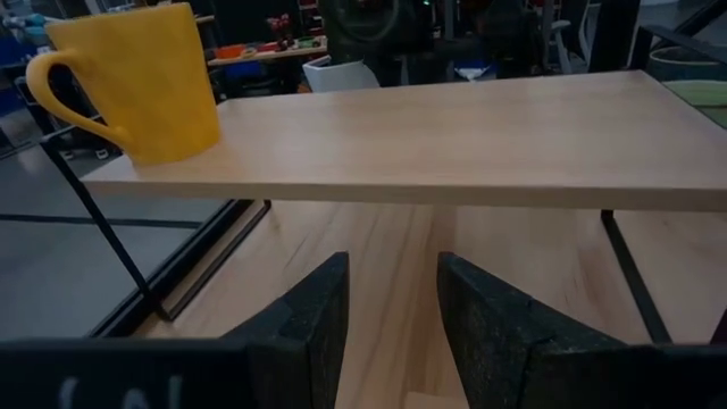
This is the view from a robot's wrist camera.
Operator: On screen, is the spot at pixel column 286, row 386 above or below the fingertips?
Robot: below
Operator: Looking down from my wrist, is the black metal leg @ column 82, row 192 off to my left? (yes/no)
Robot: yes
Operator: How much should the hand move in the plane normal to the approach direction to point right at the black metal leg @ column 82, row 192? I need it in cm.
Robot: left 21.6; down 2.4
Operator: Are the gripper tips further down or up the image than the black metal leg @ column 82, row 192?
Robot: down
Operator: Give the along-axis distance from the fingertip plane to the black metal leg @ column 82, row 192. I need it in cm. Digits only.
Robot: 15.4
